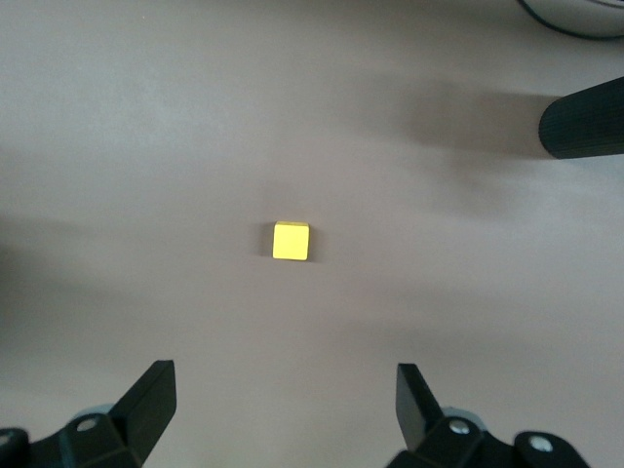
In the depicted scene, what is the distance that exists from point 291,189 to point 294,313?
0.656 feet

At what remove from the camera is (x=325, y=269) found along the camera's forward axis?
1.991 feet

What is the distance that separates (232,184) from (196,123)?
106 millimetres

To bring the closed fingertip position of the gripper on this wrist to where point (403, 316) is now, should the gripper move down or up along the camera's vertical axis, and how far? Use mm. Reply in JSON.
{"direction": "down", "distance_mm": 74}

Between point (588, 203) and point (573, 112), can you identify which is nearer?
point (573, 112)

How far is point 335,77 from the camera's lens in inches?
22.25

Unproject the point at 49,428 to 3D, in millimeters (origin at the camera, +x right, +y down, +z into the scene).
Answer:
(-445, 324, 628)

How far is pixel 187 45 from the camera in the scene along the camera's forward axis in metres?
0.55

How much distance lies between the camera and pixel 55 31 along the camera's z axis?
1.777 ft

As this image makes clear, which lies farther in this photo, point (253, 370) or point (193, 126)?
point (253, 370)

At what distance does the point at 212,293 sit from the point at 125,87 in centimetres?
33.9

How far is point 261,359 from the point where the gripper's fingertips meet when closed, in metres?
0.49

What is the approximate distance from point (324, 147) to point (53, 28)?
42.7cm

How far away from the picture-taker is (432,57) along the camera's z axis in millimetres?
566

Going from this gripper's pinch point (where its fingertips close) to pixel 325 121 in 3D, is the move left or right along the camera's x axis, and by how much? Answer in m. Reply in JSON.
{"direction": "right", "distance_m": 0.027}

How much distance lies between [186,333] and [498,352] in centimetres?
52.3

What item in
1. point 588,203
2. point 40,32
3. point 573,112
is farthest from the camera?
point 588,203

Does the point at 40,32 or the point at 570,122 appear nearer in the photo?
the point at 570,122

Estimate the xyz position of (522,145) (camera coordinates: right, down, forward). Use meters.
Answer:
(0.327, -0.141, 0.589)

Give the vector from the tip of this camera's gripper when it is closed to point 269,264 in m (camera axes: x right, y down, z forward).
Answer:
(-0.061, -0.013, 0.439)

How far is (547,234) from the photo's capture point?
2.005ft

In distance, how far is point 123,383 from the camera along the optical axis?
621 millimetres

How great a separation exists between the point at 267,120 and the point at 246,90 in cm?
5.4

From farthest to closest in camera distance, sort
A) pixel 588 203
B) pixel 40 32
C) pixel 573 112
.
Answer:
1. pixel 588 203
2. pixel 40 32
3. pixel 573 112

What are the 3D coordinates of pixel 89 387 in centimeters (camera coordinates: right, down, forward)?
(-37.4, 25.2, 62.0)

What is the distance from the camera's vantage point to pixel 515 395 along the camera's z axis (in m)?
0.65

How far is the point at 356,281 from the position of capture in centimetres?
61.1
